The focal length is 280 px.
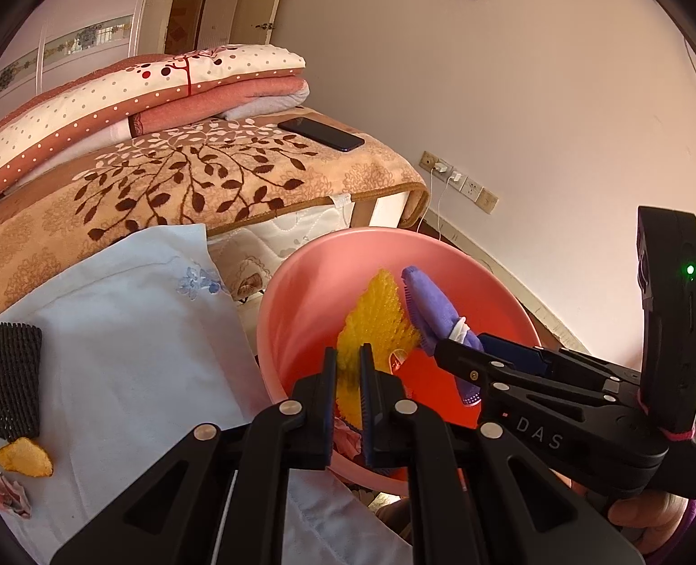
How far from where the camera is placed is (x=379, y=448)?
0.202 ft

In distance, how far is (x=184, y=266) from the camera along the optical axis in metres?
0.204

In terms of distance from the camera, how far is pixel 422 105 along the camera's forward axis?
1.116 m

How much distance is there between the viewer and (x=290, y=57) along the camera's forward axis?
0.406 meters

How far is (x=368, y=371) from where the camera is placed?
9.4 cm

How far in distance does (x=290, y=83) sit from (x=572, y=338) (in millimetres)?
1419

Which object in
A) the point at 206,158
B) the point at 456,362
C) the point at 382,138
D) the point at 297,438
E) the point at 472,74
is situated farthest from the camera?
the point at 382,138

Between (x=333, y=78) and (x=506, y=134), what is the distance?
1136 mm

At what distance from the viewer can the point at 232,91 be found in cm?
39.7

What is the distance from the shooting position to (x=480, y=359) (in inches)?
5.19

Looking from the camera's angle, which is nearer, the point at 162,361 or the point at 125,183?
the point at 162,361

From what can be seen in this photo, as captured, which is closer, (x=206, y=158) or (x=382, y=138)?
(x=206, y=158)

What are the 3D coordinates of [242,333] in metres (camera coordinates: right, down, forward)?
(-0.082, 0.039, 0.204)

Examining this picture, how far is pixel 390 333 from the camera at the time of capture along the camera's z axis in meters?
0.146

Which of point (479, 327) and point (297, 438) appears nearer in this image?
point (297, 438)

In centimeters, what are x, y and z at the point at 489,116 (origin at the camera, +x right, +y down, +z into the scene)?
(60.3, -70.8, 91.8)

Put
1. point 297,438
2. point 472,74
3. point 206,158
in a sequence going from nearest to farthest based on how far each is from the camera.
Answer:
point 297,438, point 206,158, point 472,74

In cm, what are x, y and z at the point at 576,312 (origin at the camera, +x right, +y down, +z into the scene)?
(101.7, 13.5, 92.8)

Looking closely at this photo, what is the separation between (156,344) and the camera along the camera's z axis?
159 millimetres

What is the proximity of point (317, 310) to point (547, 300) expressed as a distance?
1.198 m

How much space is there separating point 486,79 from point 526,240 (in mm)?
726

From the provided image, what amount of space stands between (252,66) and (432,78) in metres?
1.032

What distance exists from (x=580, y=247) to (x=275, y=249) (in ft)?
3.788
